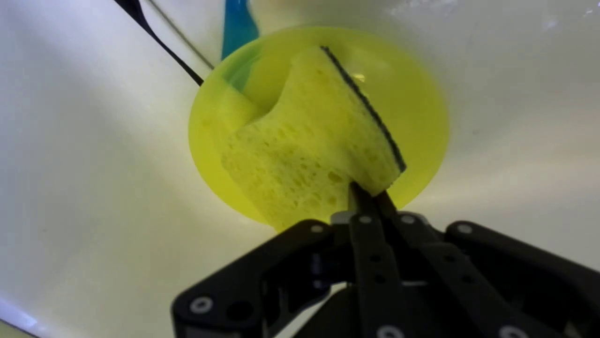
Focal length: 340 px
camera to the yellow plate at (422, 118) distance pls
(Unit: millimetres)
around 252 millimetres

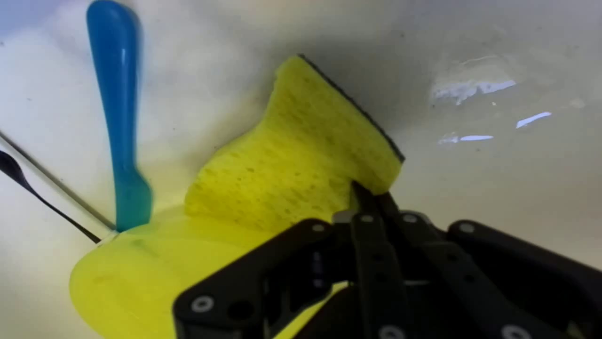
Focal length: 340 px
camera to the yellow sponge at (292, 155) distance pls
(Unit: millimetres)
around 172 millimetres

